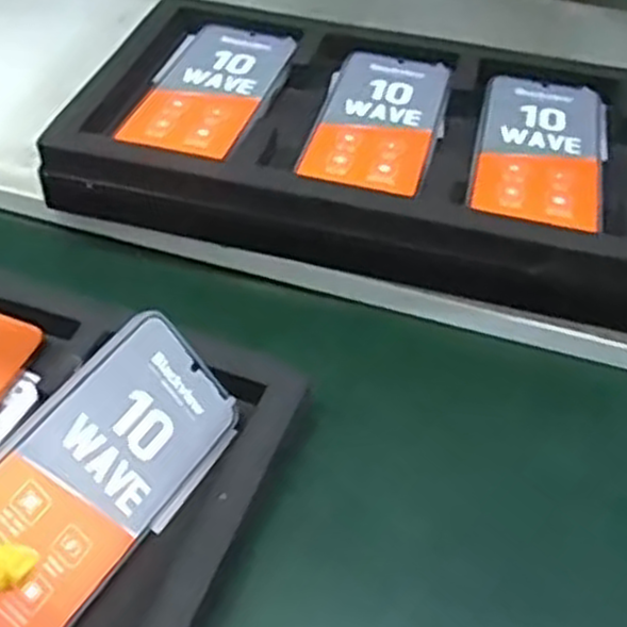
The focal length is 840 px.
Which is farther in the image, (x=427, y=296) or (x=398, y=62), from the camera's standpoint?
(x=398, y=62)

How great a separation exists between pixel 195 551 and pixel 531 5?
69.0 cm

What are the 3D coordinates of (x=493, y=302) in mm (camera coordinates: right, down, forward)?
(112, -7, 525)

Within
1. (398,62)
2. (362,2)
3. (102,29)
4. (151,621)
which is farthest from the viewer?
(362,2)

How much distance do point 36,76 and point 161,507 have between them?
45.7 cm

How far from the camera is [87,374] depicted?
0.404m

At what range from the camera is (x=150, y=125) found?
536 mm

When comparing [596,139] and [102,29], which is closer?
[596,139]

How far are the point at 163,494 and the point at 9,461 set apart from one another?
8.0 centimetres

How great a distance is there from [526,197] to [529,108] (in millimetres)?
97

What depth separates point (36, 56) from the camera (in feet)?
2.370

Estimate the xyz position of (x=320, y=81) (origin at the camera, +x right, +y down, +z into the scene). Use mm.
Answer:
(5, -167, 598)

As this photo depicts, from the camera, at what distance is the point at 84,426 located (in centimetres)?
39.6

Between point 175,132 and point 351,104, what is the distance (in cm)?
12.3

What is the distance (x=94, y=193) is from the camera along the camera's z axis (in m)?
0.519

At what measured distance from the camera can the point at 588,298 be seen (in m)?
0.497

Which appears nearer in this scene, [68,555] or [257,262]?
[68,555]

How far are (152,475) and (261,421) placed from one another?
0.062 m

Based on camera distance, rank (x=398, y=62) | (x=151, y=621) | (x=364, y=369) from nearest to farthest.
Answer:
(x=151, y=621) → (x=364, y=369) → (x=398, y=62)

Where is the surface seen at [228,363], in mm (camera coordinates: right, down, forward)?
(-47, 27, 456)

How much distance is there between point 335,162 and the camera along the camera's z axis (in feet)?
1.701

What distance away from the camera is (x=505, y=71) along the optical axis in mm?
599

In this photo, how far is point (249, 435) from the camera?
436 millimetres
